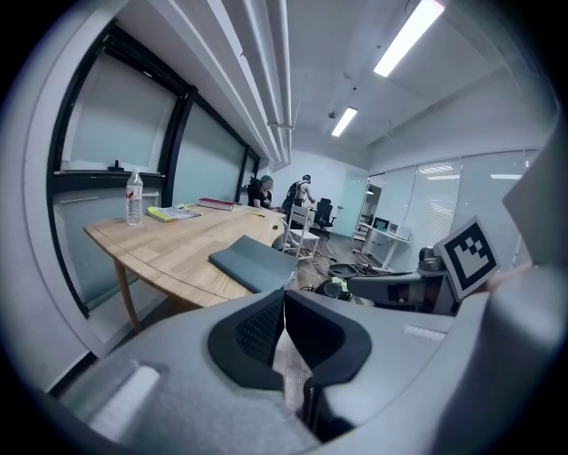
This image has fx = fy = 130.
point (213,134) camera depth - 1.42 m
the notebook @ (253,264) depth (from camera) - 0.36 m
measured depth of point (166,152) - 0.83 m
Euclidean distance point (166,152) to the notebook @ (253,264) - 1.25 m
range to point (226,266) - 0.33 m
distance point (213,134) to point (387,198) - 3.98 m
